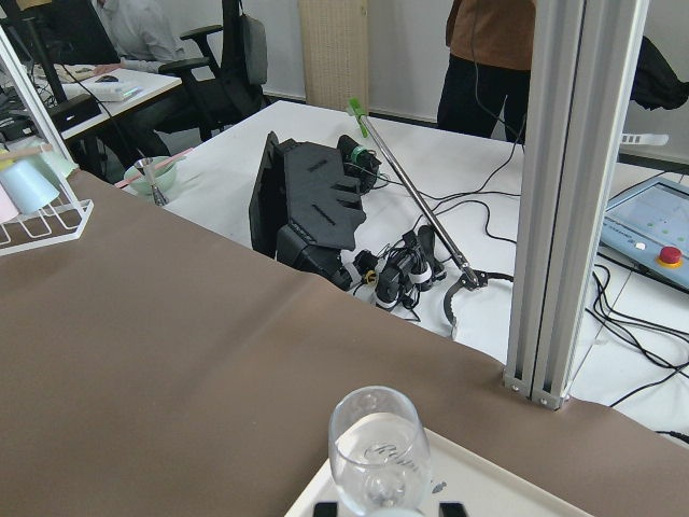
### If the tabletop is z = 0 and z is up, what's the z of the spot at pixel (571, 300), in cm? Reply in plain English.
Its height is 16.6 centimetres.

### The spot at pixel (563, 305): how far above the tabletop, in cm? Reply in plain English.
Its height is 15.3 centimetres.

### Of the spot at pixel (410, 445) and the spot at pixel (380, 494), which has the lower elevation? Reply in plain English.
The spot at pixel (380, 494) is lower.

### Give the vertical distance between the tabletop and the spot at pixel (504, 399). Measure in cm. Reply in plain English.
It's 0.0 centimetres up.

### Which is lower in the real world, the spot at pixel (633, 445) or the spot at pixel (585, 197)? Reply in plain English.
The spot at pixel (633, 445) is lower.

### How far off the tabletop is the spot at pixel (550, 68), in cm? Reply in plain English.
It's 36.7 centimetres up.

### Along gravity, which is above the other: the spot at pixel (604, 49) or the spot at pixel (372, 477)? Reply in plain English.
The spot at pixel (604, 49) is higher.

